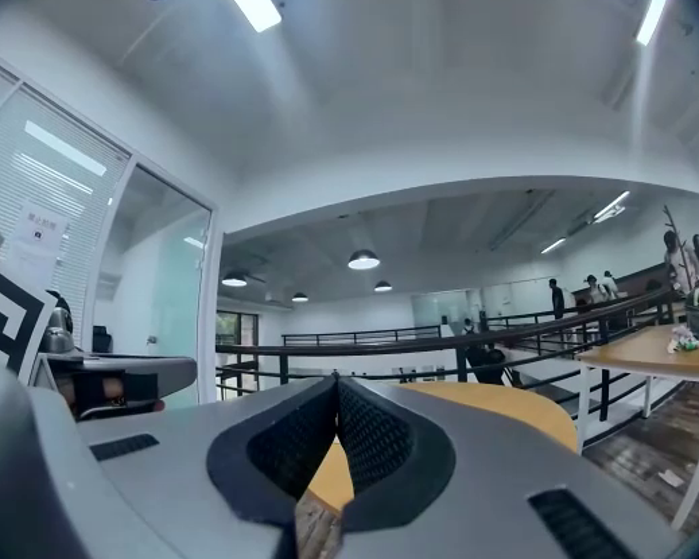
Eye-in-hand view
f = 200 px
> distance camera the spot at pixel (239, 251)
Answer in feet. Number only.
16
> From the camera's point of view, is the spot at pixel (288, 146) more than 3 feet away? Return a boolean.
true
> What's the distance from my viewpoint to the spot at pixel (174, 260)? Answer in feet. Number only.
5
> Okay, the spot at pixel (280, 121) versus the spot at pixel (399, 152): which one's closer to the camera?
spot at pixel (399, 152)
> How far away from the viewer does the spot at pixel (379, 194) sit? Answer in feet. Number only.
5
